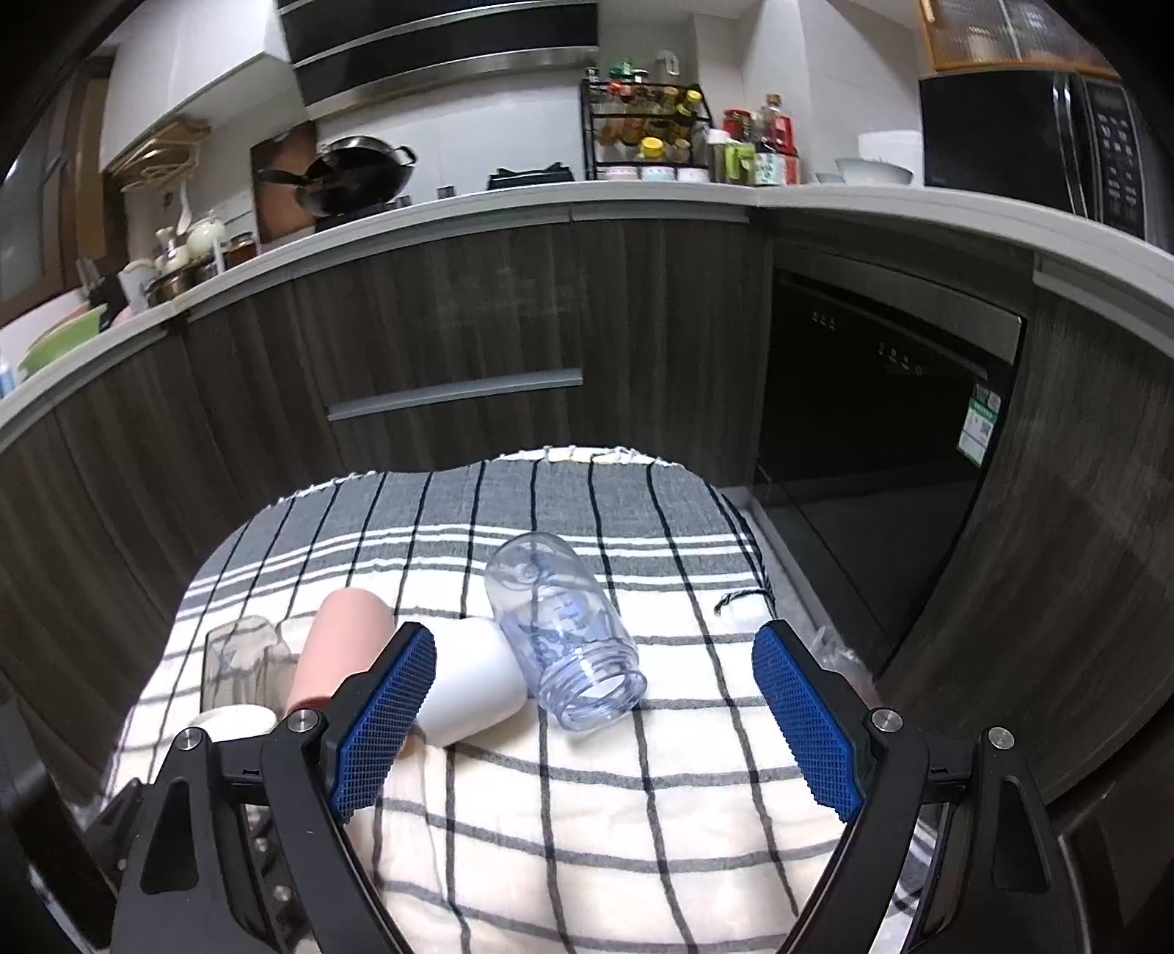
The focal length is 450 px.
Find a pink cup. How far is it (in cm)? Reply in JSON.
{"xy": [352, 627], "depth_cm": 24.3}
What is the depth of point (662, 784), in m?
0.214
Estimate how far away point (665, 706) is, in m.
0.257
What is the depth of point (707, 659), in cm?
28.3
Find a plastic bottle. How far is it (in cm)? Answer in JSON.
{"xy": [572, 647], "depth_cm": 23.3}
